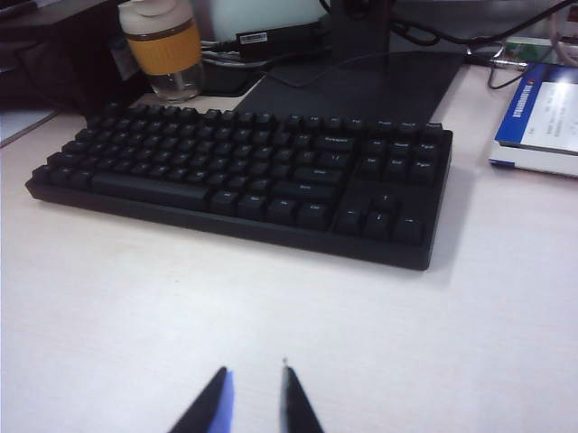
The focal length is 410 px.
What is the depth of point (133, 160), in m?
0.371
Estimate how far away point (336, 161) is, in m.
0.321
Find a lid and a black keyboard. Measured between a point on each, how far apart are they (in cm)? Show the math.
Lid: at (143, 17), depth ≈ 48.9 cm
Black keyboard: at (341, 187), depth ≈ 30.6 cm
Offset across the image ≈ 30.5 cm
Depth offset = 48.9 - 30.6 = 18.3 cm
Straight-line distance = sqrt(offset across the image^2 + depth offset^2) = sqrt(30.5^2 + 18.3^2) = 35.6 cm
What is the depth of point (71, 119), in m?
0.560
